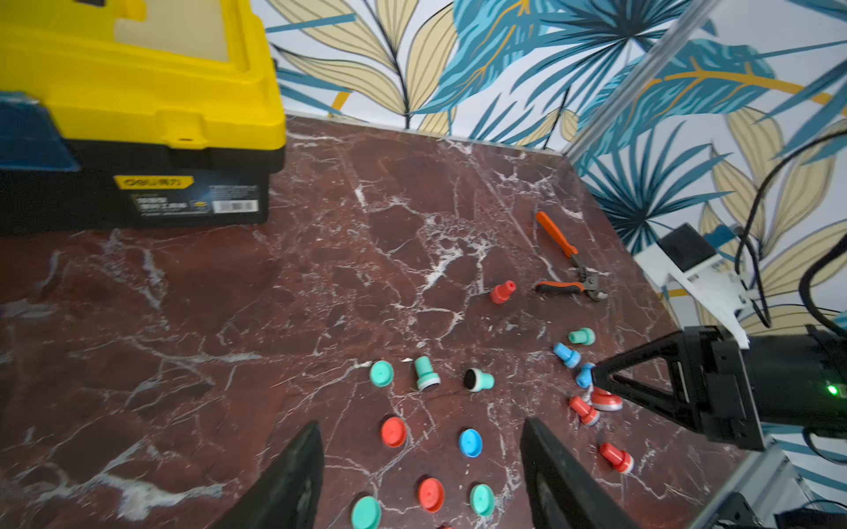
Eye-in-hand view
Operator: Operator question: is the teal cap at (x=380, y=370) to the gripper's left in this view? True or false?
Robot: True.
Operator: how far forward along the gripper's pointing direction is the blue cap at (x=469, y=439) relative to the finger tips
In inches, please. Leave out the unit.
Robot: 6.3
Operator: What is the lateral distance, with direction, from the gripper tips to the blue cap at (x=469, y=439)? In inches, please. Leave out the unit. Positive means right.
Robot: +2.1
Operator: Is the yellow toolbox at (x=142, y=118) right of the gripper or left of it?
Robot: left
Operator: Forward gap along the tool axis between gripper tips and the yellow toolbox at (x=142, y=118)? In inches, please. Leave out the unit.
Robot: 6.9
Operator: How far should the end effector advance along its axis to be level with the teal cap at (x=380, y=370)? In inches, please. Leave out the unit.
Robot: 7.6
